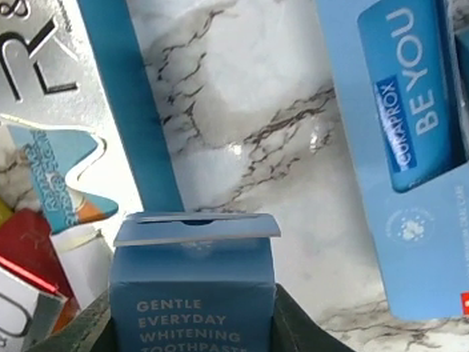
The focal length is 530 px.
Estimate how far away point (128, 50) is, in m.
0.195
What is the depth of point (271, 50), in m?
0.195
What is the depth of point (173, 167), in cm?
22.9
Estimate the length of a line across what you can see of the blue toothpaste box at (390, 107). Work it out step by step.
True span ≈ 3.9 cm
Edge pixels: (342, 119), (457, 91)
Apparent span = sqrt((457 - 342)^2 + (119 - 91)^2) = 118 px
